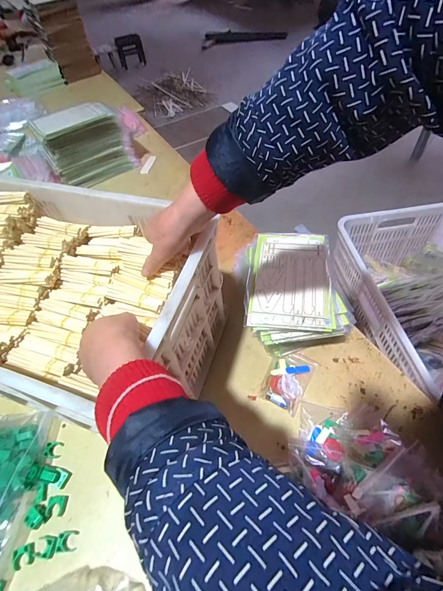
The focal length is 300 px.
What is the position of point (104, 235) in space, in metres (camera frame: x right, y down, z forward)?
(-0.200, -0.102, 0.519)

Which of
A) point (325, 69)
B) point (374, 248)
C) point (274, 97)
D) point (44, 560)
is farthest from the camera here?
point (374, 248)

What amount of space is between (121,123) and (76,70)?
812mm

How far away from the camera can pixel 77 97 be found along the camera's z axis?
1454mm

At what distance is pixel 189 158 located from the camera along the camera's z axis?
89.76 inches

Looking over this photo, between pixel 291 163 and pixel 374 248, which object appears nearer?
pixel 291 163

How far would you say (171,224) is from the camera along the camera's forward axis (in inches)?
13.58

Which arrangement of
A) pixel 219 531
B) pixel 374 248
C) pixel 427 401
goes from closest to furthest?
pixel 219 531 → pixel 427 401 → pixel 374 248

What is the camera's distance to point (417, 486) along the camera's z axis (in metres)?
0.412

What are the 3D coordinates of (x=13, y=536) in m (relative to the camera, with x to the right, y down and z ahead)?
(-0.302, 0.350, 0.441)

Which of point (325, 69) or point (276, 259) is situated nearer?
point (325, 69)

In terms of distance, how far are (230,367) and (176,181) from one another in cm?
61.4

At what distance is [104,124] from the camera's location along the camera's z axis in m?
0.872

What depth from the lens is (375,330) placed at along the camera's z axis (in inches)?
31.97

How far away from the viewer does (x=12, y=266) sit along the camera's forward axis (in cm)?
49.2

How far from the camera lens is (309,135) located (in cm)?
25.2

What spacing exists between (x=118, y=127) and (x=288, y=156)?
32.59 inches

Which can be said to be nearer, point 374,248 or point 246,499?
point 246,499

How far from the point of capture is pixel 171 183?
0.922 metres

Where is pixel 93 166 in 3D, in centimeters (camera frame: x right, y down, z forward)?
(-39.2, -39.5, 93.0)

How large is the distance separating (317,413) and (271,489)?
37.9 centimetres

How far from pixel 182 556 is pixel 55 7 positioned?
1.866 metres

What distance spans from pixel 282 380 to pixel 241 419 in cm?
9.6
